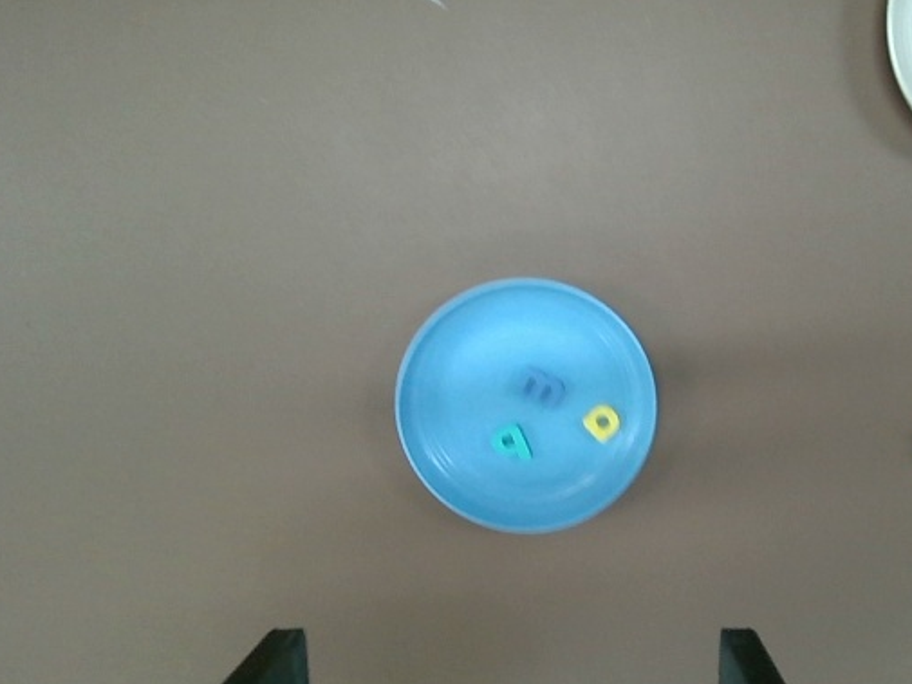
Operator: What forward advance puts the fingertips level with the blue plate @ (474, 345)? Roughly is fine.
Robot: Ignoring sideways offset, the blue plate @ (474, 345) is ahead of the fingertips along the gripper's axis by 38 centimeters.
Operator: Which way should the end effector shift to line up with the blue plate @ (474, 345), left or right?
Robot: Relative to the gripper, the blue plate @ (474, 345) is on the left.
